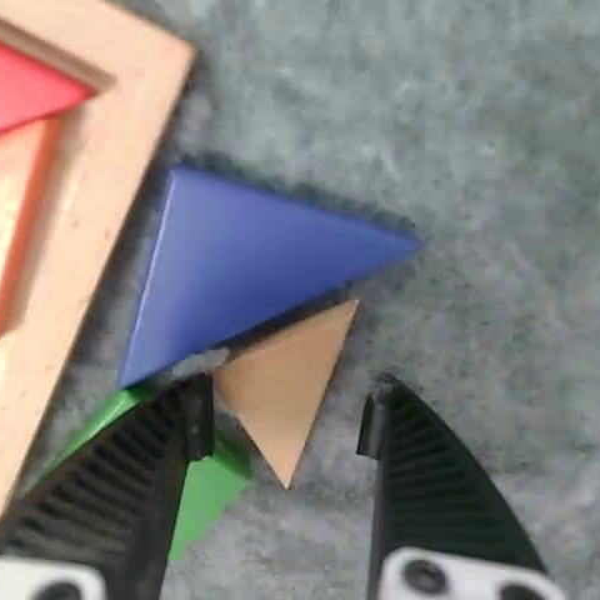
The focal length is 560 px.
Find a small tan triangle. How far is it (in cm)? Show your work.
Pixel: (283, 369)
Edges: (230, 360), (324, 395)
Apparent size = sqrt((324 - 230)^2 + (395 - 360)^2) = 100 px
Physical size ≈ 2.1 cm
Depth = focal length * physical size / apparent size = 560 * 2.1 / 100 = 11.8 cm
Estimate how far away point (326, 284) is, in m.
0.109
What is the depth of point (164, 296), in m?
0.110
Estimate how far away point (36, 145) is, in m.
0.096
